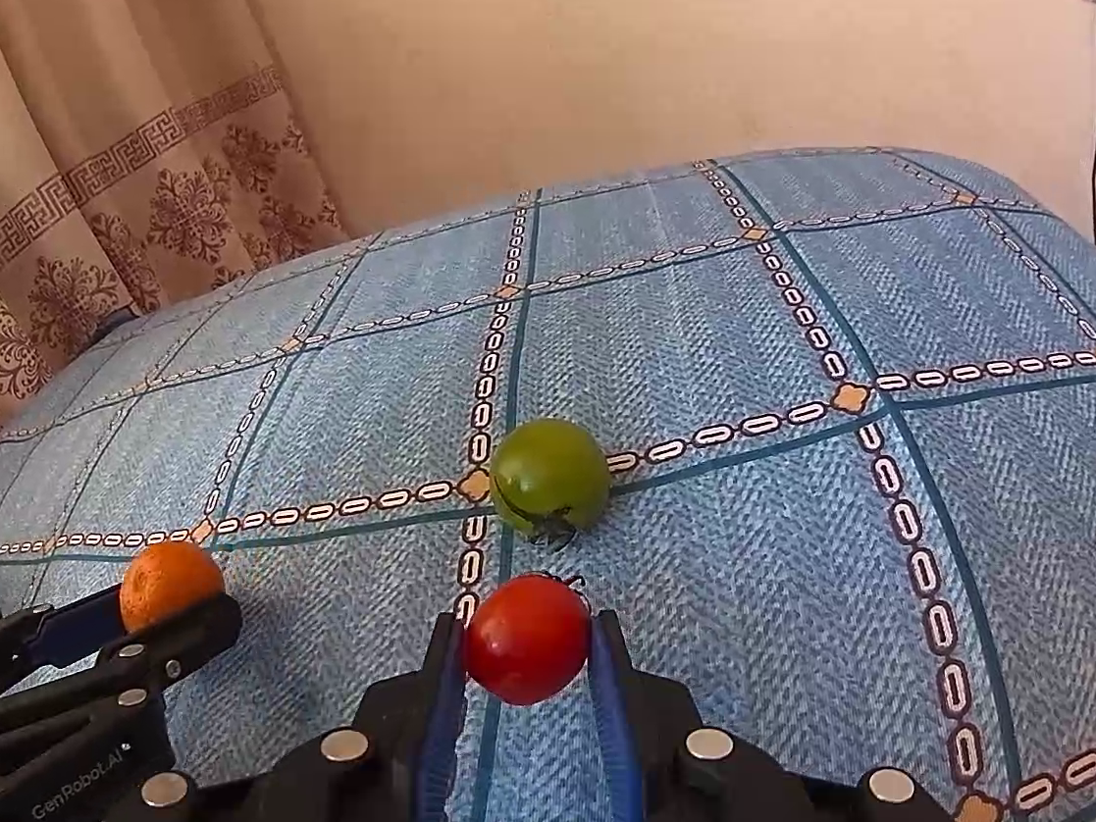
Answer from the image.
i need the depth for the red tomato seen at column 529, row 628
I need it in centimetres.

Somewhere near 11.1 centimetres.

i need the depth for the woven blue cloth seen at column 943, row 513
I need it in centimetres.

Somewhere near 13.5 centimetres.

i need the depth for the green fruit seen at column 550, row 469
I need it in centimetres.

Somewhere near 16.3 centimetres.

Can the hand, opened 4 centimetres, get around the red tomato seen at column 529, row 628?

Yes

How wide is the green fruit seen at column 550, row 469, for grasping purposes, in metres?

Around 0.034 metres across.

